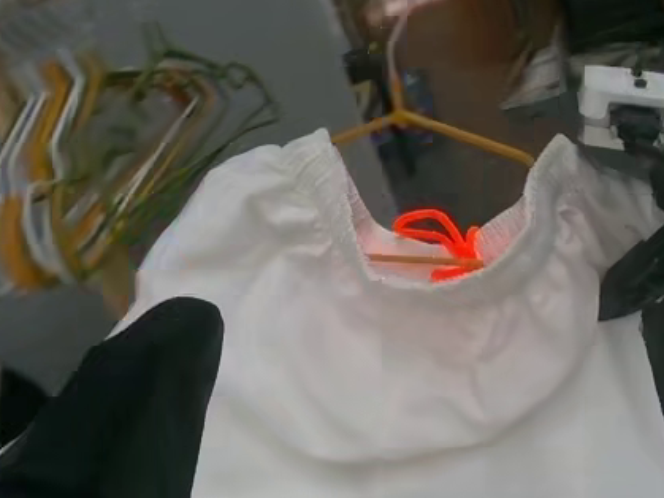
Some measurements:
Between the spot at pixel [192, 275] and the spot at pixel [95, 72], the greater distance from the camera belongs to the spot at pixel [95, 72].
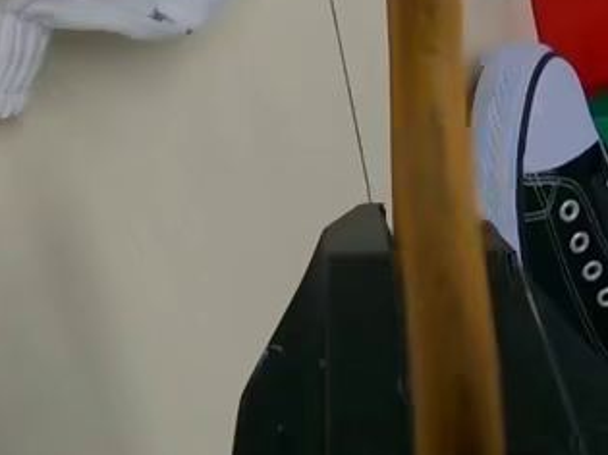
Between the spot at pixel [155, 220] and the spot at pixel [307, 112], the greater distance from the camera belongs to the spot at pixel [307, 112].
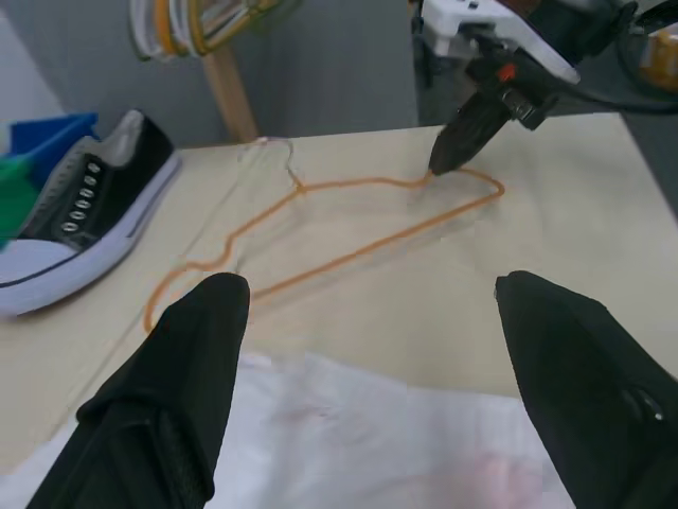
Between the spot at pixel [382, 484] and the spot at pixel [199, 443], the greater distance from the camera belongs to the spot at pixel [382, 484].
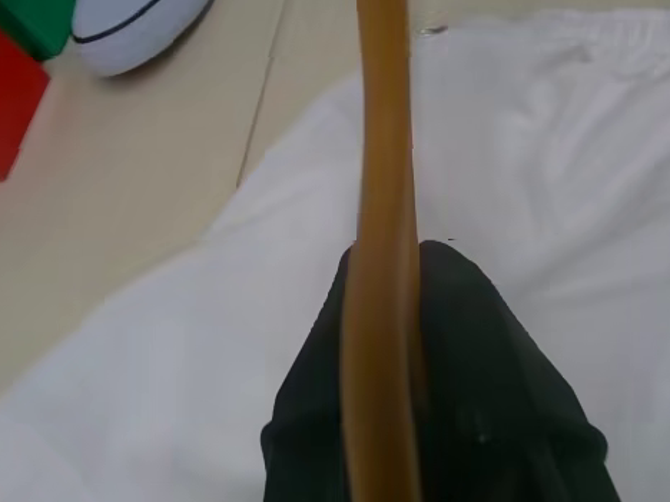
Between the spot at pixel [549, 90] and the spot at pixel [246, 30], the greater distance from the camera belongs to the spot at pixel [246, 30].
